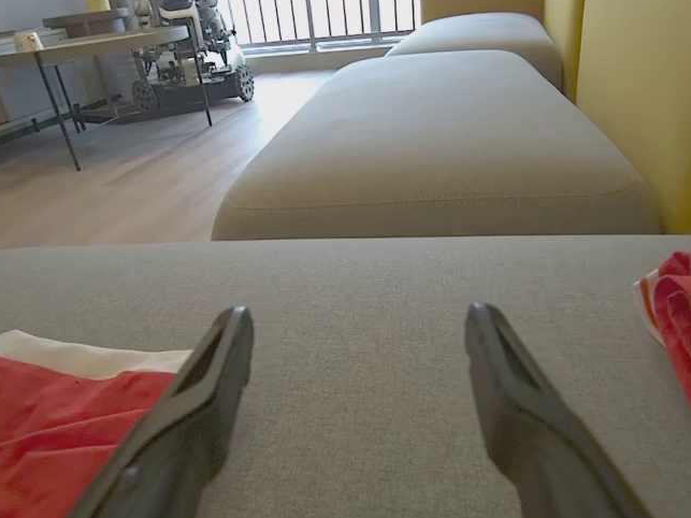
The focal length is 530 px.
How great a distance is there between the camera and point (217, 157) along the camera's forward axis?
2.088 metres

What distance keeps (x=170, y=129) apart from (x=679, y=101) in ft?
7.896

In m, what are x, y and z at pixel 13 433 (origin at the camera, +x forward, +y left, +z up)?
(0.238, 0.147, -0.078)

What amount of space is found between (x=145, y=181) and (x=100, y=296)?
1.636 meters

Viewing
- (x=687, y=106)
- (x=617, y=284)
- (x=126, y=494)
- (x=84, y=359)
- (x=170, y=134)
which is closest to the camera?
(x=126, y=494)

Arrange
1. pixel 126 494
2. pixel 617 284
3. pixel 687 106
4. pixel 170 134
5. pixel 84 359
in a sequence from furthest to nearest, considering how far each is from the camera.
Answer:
pixel 170 134, pixel 687 106, pixel 617 284, pixel 84 359, pixel 126 494

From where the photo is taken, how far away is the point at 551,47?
1.561 m

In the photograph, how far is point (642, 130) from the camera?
0.743 metres

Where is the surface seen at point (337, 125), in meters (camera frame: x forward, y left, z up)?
(0.899, 0.013, 0.228)

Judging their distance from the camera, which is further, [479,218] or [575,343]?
[479,218]

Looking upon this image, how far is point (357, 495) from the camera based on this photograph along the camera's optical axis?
0.227 meters

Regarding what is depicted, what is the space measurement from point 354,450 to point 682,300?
0.176 m

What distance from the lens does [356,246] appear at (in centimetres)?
43.2

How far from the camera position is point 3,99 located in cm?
238.2

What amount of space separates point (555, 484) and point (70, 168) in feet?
8.124

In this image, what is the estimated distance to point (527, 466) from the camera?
78 millimetres

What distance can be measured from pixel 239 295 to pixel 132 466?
0.316 m

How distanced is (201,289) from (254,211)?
0.975ft

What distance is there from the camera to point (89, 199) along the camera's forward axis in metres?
1.825

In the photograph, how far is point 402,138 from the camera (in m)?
0.778

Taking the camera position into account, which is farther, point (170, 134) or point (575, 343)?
point (170, 134)

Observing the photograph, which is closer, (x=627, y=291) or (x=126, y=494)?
(x=126, y=494)

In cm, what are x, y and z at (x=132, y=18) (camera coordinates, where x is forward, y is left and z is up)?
(284.3, 116.6, 131.6)
